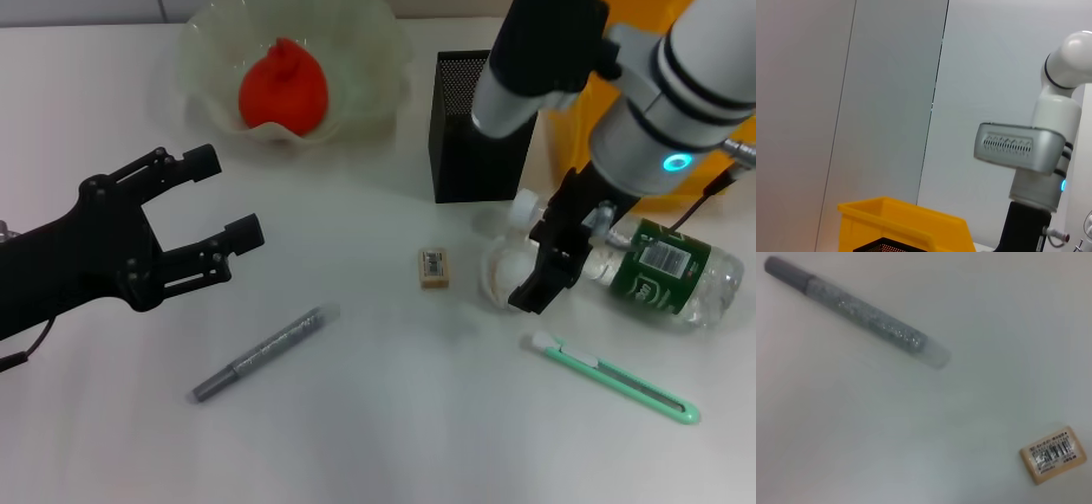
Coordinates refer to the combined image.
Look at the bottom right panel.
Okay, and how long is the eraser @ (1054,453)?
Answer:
3.3 cm
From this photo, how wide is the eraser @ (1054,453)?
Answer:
2.2 cm
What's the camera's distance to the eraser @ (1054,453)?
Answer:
23.1 cm
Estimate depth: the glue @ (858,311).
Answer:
25.3 cm
